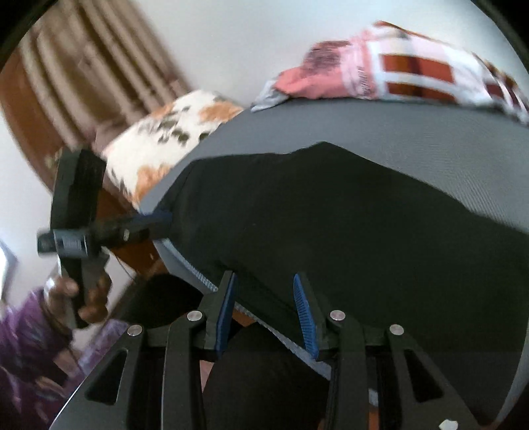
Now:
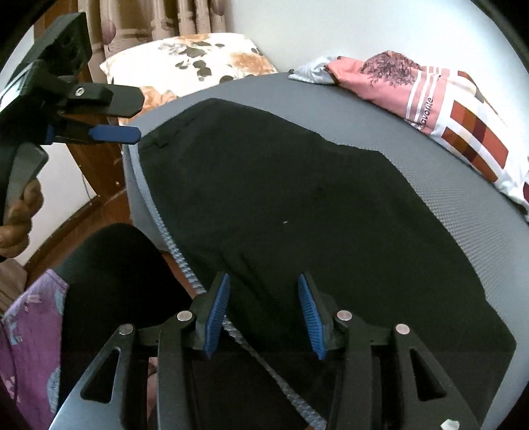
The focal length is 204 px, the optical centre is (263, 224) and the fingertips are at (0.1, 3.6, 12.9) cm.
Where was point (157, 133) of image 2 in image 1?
[163, 201]
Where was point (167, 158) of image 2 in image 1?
[177, 216]
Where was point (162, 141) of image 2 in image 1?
[169, 205]
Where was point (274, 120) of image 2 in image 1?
[240, 159]
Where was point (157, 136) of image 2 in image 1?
[164, 203]
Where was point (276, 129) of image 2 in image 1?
[243, 165]
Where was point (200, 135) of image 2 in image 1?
[193, 191]
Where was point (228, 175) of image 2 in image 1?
[218, 212]
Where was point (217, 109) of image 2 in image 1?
[200, 167]
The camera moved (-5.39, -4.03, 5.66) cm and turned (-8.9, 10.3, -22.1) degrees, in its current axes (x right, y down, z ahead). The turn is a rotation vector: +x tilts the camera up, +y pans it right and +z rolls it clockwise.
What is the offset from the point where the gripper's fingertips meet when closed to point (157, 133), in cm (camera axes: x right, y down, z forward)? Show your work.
Same point in image 1: (163, 201)
Lens distortion: too large to triangulate
Depth ≈ 25.2 cm
Right of the camera ≈ -15.8 cm
Down from the camera ≈ -13.6 cm
From the fingertips = (right, down, depth) - fingertips = (-15.8, -13.6, 25.2) - (0.1, 3.6, 12.9) = (-15.9, -17.2, 12.3) cm
Between the fingers? no
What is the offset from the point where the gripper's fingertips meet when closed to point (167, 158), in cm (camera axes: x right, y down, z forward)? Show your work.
Same point in image 1: (177, 216)
Lens distortion: too large to triangulate
Depth ≈ 22.3 cm
Right of the camera ≈ -11.8 cm
Down from the camera ≈ -8.1 cm
From the fingertips = (right, down, depth) - fingertips = (-11.8, -8.1, 22.3) - (0.1, 3.6, 12.9) = (-11.9, -11.7, 9.4) cm
Between the fingers? no
